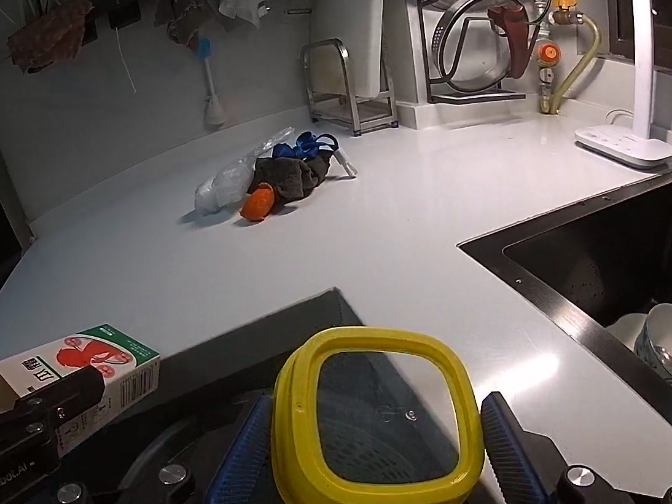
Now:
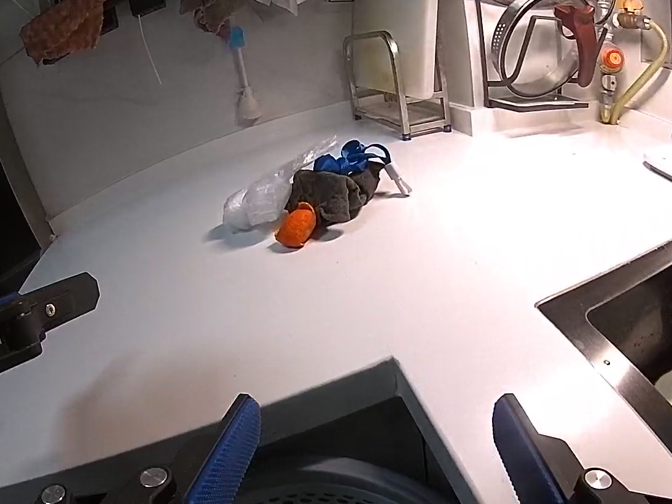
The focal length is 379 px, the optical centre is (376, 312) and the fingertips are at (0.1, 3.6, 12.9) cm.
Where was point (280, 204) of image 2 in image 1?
[243, 186]
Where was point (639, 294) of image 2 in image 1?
[568, 246]
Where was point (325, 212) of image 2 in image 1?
[282, 190]
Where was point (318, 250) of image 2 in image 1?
[276, 222]
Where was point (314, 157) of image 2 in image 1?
[272, 144]
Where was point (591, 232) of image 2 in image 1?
[516, 195]
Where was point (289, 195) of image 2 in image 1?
[251, 179]
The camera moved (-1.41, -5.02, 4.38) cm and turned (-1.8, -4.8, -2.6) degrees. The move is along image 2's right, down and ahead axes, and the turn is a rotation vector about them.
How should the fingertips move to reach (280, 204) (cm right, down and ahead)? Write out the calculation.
In image 1: (243, 186)
Lens distortion: too large to triangulate
Depth by eye: about 31.8 cm
Right of the camera: about -8.5 cm
Down from the camera: about -9.5 cm
From the fingertips = (right, down, depth) - fingertips = (-8.5, -9.5, 31.8) - (0.1, 3.6, 12.9) = (-8.6, -13.1, 18.9) cm
Between the fingers? no
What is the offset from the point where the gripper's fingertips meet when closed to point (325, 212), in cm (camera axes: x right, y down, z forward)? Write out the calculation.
In image 1: (282, 190)
Lens distortion: too large to triangulate
Depth by eye: about 31.2 cm
Right of the camera: about -4.3 cm
Down from the camera: about -8.4 cm
From the fingertips = (right, down, depth) - fingertips = (-4.3, -8.4, 31.2) - (0.1, 3.6, 12.9) = (-4.4, -12.0, 18.3) cm
Between the fingers? no
